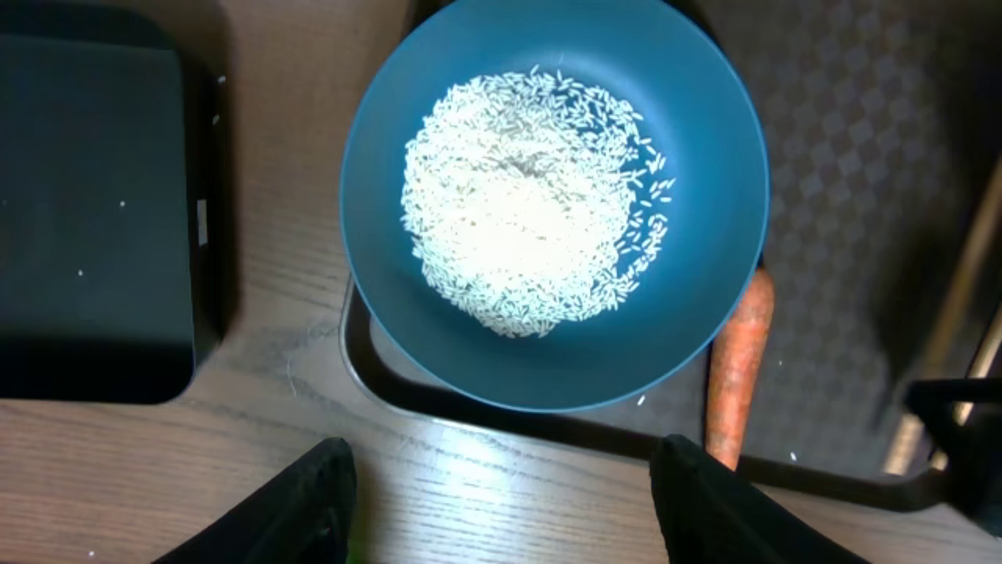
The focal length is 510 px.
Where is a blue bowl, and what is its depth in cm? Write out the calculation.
Pixel: (620, 44)
Opposite edges: (340, 206), (767, 206)
Span in the image = 767 − 340 = 427 px
Real span ≈ 20.5 cm
Distance = focal length × real span / span in the image = 510 × 20.5 / 427 = 24.5 cm
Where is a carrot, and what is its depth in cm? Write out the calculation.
Pixel: (739, 345)
Opposite edges: (711, 360), (756, 371)
Span in the image = √((756 − 711)² + (371 − 360)²) = 46 px
Real span ≈ 2.5 cm
Distance = focal length × real span / span in the image = 510 × 2.5 / 46 = 27.7 cm
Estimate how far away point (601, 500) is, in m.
0.328
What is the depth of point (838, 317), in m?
0.311
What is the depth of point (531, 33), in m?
0.252
